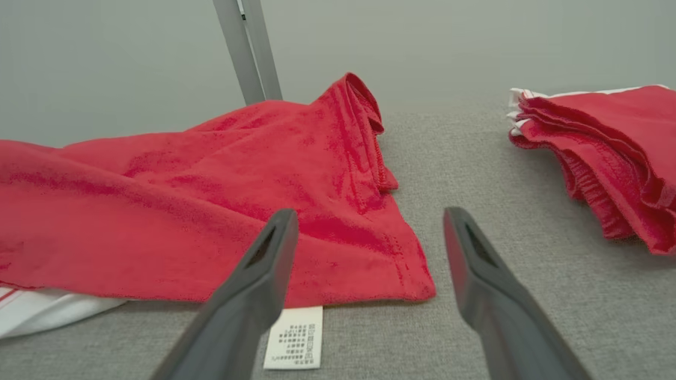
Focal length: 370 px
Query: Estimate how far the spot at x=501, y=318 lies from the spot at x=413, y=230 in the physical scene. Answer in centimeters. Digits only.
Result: 16.1
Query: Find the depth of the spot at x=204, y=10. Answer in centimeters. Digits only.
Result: 63.4
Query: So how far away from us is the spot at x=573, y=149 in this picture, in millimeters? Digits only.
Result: 204
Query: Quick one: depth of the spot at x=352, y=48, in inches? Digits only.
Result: 25.8
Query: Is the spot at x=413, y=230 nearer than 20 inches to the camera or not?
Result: Yes
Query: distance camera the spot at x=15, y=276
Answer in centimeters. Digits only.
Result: 22.1
